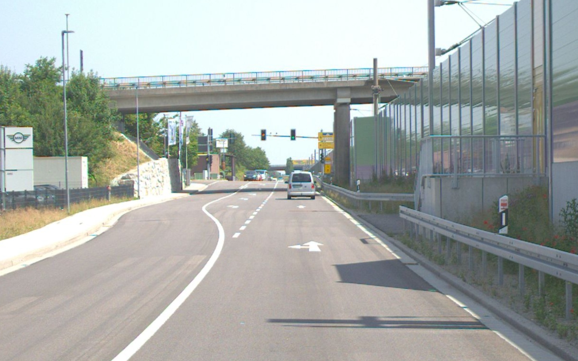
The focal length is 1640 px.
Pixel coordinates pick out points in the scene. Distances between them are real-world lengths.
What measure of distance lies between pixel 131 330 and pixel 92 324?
38.6 inches

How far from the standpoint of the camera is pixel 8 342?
17.1 metres

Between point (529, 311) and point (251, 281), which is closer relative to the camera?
point (529, 311)

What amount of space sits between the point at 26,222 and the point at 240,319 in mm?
29613

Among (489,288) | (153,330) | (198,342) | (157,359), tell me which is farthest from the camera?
(489,288)

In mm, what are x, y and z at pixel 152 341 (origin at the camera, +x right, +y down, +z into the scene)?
(-1372, 1608, 16493)

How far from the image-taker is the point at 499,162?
130 ft

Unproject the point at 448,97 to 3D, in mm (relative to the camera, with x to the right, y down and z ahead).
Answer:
(7056, -3623, 72497)

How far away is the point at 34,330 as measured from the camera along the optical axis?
59.5 ft

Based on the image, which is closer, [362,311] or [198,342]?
[198,342]

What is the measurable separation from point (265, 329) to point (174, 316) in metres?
1.54

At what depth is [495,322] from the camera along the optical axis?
1859 cm

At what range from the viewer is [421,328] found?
18.1m

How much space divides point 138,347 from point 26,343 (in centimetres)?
143

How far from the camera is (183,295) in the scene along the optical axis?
22.8m

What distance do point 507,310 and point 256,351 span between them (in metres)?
5.38

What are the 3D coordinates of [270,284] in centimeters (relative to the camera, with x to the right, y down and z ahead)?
(-28, 158, 2518)

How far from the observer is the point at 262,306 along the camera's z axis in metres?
21.0

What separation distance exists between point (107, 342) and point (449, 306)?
19.7 feet

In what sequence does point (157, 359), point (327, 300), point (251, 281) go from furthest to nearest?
point (251, 281) > point (327, 300) > point (157, 359)

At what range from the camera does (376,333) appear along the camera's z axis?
17.5m

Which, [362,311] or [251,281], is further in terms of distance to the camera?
[251,281]

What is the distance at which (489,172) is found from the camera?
39650 millimetres
